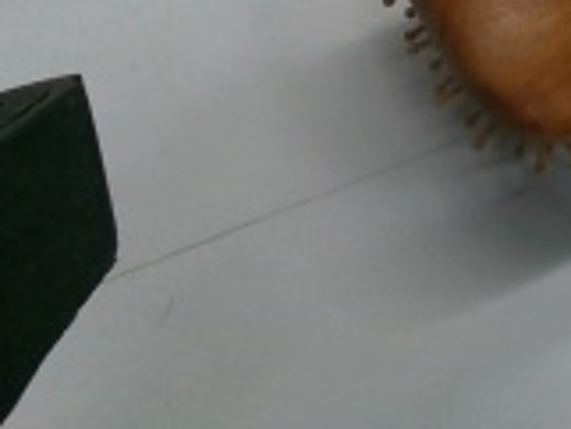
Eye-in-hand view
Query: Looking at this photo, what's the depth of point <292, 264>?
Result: 19.3cm, roughly.
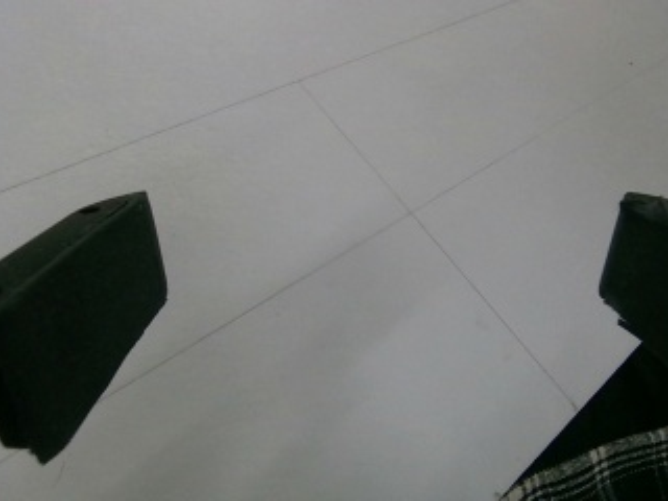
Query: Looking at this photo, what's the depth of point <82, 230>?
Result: 6.9cm, roughly.
